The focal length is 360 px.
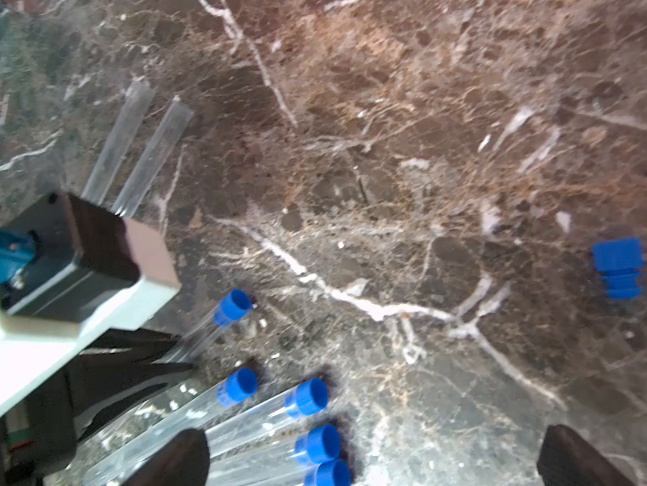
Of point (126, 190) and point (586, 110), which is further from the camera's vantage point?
point (126, 190)

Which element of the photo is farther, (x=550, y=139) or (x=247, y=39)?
(x=247, y=39)

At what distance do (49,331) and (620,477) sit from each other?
0.526 ft

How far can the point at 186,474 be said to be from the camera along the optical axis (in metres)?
0.090

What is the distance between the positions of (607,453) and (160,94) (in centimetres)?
35.9

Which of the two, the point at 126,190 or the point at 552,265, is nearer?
the point at 552,265

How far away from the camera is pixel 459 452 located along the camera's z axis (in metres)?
0.154

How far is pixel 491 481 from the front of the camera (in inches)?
5.74

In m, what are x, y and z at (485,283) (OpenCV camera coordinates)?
(0.075, 0.017, 0.158)

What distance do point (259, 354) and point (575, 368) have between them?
0.164m

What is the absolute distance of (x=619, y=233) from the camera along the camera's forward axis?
132 mm

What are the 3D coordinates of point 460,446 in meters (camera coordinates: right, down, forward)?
(0.061, 0.083, 0.154)

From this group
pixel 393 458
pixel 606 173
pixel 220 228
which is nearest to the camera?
pixel 606 173

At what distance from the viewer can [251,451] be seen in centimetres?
21.5

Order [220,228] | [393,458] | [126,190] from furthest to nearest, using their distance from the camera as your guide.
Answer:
1. [126,190]
2. [220,228]
3. [393,458]

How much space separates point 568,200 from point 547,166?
0.017 metres

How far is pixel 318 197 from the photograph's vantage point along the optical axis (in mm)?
216

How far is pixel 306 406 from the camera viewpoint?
7.30 inches

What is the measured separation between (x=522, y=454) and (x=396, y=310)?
77 millimetres

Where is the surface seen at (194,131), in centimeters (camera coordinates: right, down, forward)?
(-9.4, -7.9, 28.7)

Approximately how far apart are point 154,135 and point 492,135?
0.263 m

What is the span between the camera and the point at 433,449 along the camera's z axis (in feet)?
0.528

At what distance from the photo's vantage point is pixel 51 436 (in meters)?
0.159
